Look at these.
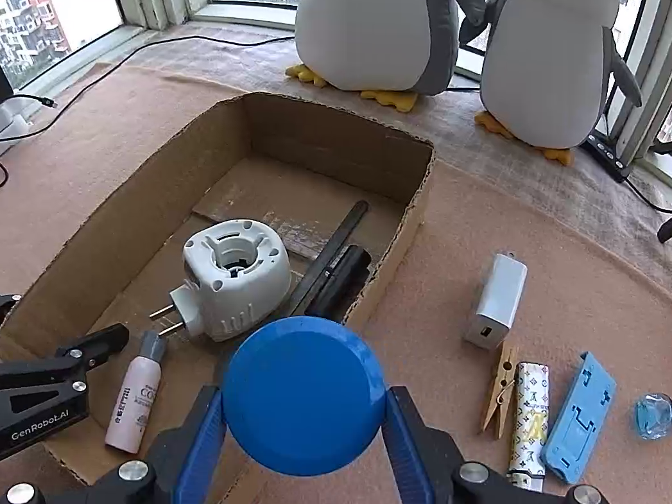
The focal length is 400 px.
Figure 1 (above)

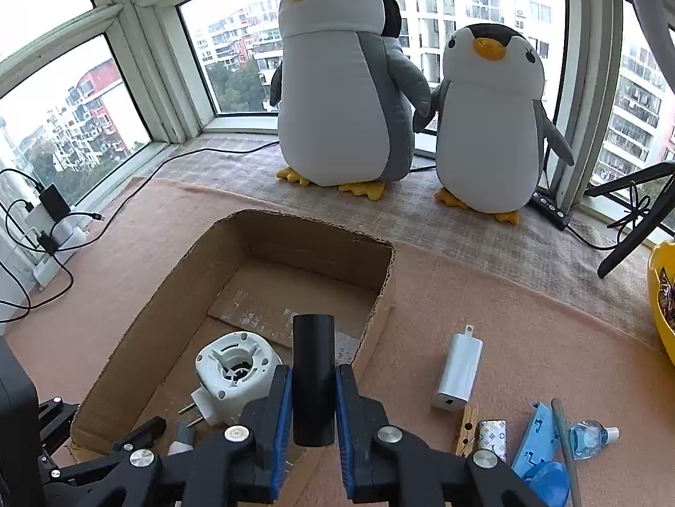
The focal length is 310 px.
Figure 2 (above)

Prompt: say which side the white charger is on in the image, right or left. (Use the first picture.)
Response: Right

